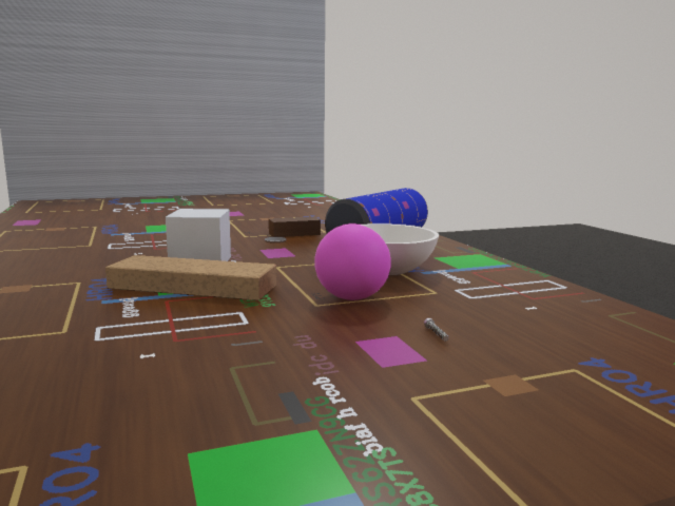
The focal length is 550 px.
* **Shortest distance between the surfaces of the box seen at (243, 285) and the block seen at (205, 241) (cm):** 2.5
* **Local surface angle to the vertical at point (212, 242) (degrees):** 0
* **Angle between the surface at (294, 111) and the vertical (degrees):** 0
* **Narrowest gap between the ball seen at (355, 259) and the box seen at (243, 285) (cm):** 3.7
